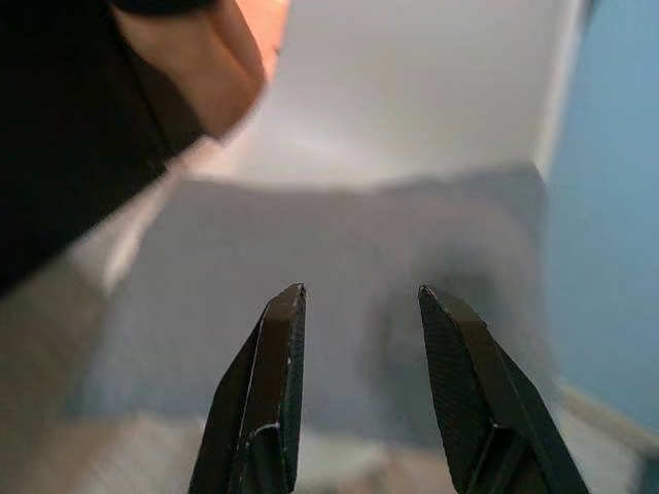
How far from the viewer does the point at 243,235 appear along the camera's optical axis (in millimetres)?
325

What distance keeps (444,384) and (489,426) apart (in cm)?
2.2

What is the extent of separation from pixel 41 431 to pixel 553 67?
0.997 meters

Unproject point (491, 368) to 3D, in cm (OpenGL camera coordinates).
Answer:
(3.0, -2.3, -7.7)

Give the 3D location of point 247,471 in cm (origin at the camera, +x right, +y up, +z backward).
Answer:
(-1.2, -3.5, -6.3)

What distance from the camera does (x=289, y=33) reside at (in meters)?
0.470

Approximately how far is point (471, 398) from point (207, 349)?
0.751ft

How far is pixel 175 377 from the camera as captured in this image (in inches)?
10.80

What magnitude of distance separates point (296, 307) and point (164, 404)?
235mm

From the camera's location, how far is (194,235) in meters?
0.338

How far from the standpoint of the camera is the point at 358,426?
0.797 ft

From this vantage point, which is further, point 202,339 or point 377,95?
point 377,95

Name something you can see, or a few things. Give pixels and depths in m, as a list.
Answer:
- pillow (340,257): 0.298 m

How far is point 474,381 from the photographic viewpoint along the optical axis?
75 mm

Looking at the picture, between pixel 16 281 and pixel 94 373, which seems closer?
pixel 94 373

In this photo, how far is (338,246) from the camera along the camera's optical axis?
30.5 cm

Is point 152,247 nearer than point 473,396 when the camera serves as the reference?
No

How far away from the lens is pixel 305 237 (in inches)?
12.40
